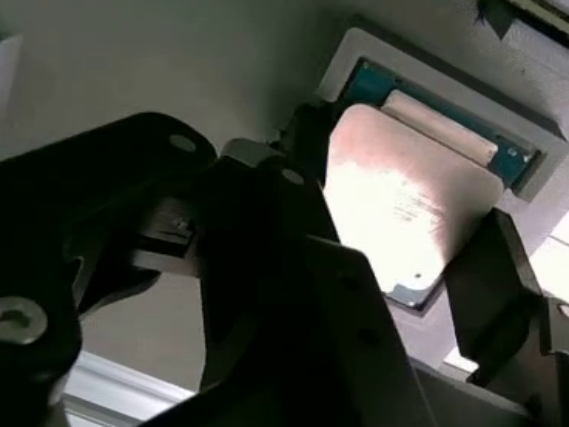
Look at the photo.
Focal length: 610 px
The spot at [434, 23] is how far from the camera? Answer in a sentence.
The spot at [434, 23] appears at a camera distance of 0.136 m.
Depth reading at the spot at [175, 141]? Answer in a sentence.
The estimated depth of the spot at [175, 141] from the camera is 0.109 m.
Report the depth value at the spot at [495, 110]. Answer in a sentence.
From the lens, the spot at [495, 110] is about 0.133 m away.
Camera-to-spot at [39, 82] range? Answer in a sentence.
The estimated depth of the spot at [39, 82] from the camera is 0.158 m.
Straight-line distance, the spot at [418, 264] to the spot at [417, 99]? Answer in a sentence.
distance from the spot at [418, 264] to the spot at [417, 99] is roughly 0.042 m
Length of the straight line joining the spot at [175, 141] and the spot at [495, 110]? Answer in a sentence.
The Euclidean distance from the spot at [175, 141] to the spot at [495, 110] measures 0.071 m.
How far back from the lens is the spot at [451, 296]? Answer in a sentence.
Along the camera's viewing axis, the spot at [451, 296] is 0.147 m out.
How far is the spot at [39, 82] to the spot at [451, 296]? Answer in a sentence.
The segment joining the spot at [39, 82] and the spot at [451, 296] has a length of 0.114 m.
